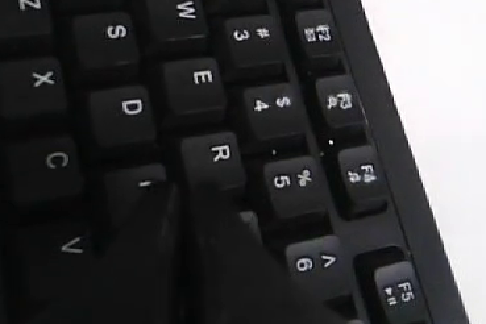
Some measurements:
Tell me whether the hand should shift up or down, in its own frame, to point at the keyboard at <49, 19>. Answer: For pointing at the keyboard at <49, 19>, the required vertical shift in the end effector's frame is up.
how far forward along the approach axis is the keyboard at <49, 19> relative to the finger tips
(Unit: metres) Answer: Depth-wise, along the approach, the keyboard at <49, 19> lies in front of the fingers by 0.048 m.
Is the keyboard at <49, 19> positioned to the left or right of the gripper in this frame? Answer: To center on the keyboard at <49, 19>, the arm must translate left.
